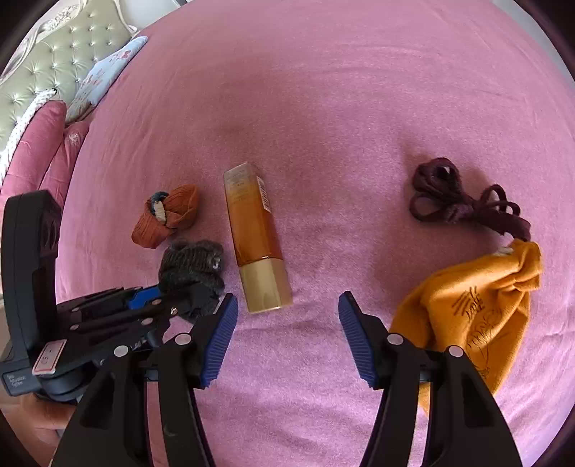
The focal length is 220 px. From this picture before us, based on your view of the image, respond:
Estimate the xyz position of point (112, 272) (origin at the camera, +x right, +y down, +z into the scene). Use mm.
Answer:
(-263, 47, 256)

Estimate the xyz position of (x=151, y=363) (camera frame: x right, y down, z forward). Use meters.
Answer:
(-0.051, 0.046, 0.062)

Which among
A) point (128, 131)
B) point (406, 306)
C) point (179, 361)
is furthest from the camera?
point (128, 131)

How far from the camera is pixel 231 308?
10.8 centimetres

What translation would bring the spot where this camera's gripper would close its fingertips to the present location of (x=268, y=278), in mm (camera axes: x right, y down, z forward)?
(-13, -11, 19)

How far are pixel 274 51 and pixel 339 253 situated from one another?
296mm

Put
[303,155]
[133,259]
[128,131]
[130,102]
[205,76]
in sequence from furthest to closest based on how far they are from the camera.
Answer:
[130,102] → [128,131] → [205,76] → [133,259] → [303,155]

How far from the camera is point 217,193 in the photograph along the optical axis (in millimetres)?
212

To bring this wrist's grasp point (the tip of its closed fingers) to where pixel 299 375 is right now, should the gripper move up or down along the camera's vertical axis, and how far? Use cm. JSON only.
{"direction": "down", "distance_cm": 7.1}

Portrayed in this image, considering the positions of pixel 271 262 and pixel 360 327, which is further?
pixel 271 262

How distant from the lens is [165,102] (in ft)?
0.95

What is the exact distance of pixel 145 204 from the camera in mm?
201

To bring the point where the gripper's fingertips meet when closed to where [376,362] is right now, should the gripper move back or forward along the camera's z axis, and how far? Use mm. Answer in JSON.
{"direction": "back", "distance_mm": 62}

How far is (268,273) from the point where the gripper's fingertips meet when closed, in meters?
0.03

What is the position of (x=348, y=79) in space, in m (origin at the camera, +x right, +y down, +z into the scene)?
(0.067, -0.176, 0.186)

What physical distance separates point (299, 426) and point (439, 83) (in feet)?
1.23

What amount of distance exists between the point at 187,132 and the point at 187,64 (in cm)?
22.9

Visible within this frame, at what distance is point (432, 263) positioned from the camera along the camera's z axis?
138 mm

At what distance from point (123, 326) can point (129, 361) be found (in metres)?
0.04

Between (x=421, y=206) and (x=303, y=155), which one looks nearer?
(x=421, y=206)

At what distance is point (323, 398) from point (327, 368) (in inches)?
1.17

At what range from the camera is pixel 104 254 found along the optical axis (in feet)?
0.89

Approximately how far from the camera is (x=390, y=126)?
6.47 inches

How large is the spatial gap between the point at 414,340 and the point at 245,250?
0.419 feet

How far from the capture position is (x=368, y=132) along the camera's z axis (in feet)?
0.56

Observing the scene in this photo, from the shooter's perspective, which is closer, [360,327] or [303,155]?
[360,327]

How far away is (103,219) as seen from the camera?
0.29 meters
